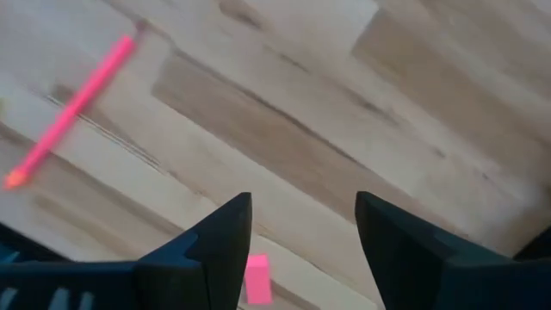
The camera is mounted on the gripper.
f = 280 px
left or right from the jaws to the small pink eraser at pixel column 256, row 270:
Left
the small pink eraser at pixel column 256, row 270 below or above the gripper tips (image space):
Below
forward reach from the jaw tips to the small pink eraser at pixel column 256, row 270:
95 millimeters
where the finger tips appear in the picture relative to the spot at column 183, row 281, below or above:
Above
